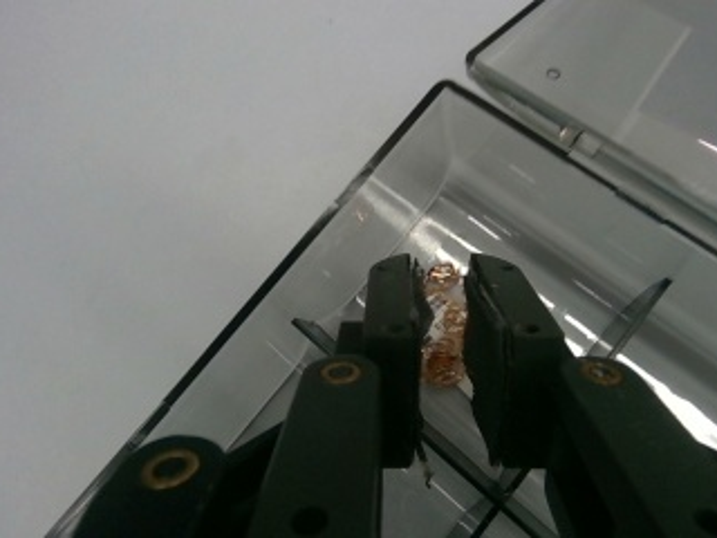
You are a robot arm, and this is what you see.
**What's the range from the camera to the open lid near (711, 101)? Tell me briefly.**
It's roughly 5.2 in from the lens.

